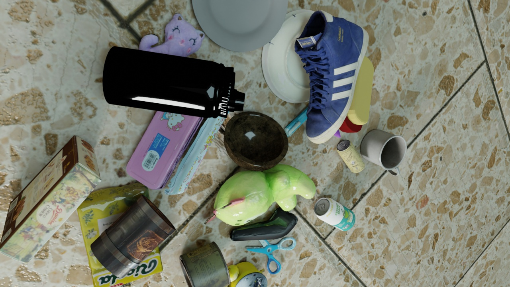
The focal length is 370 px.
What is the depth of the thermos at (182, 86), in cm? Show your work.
Opposite edges: (103, 73), (244, 95)
Actual size across the view ≈ 21.6 cm
Size in pixels = √((244 − 103)² + (95 − 73)²) = 143 px
Distance = focal length × actual size ÷ size in pixels = 370 × 21.6 ÷ 143 = 55.9 cm
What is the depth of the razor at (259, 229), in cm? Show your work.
Opposite edges: (234, 241), (292, 213)
Actual size across the view ≈ 14.0 cm
Size in pixels = √((292 − 234)² + (241 − 213)²) = 64 px
Distance = focal length × actual size ÷ size in pixels = 370 × 14.0 ÷ 64 = 80.9 cm
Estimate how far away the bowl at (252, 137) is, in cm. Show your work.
Opposite edges: (223, 141), (288, 141)
Actual size across the view ≈ 12.1 cm
Size in pixels = 288 − 223 = 65 px
Distance = focal length × actual size ÷ size in pixels = 370 × 12.1 ÷ 65 = 68.9 cm
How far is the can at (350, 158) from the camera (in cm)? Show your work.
Opposite edges: (340, 141), (361, 171)
Actual size across the view ≈ 8.4 cm
Size in pixels = √((361 − 340)² + (171 − 141)²) = 37 px
Distance = focal length × actual size ÷ size in pixels = 370 × 8.4 ÷ 37 = 84.0 cm
